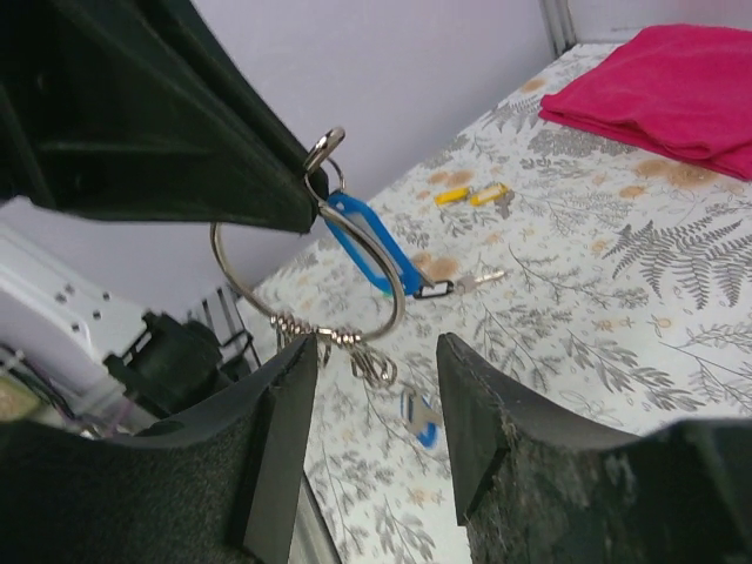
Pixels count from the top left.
Operator: Panning a tight window horizontally from the small silver key at (465, 284) toward the blue tag at (346, 205): is that a pan to the right or left? Return JSON.
Robot: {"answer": "left"}
Operator: To decrease the gap between the small silver key at (465, 284) and the blue tag at (346, 205) by moving only the small silver key at (465, 284), do I sweep it right or left in the image? Return JSON.
Robot: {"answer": "left"}
Operator: Using a depth slice that isolates whichever of the small dark oval clip at (442, 288) and the blue tag at (346, 205) is nearer, would the slice contain the blue tag at (346, 205)? Return JSON.
Robot: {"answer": "yes"}
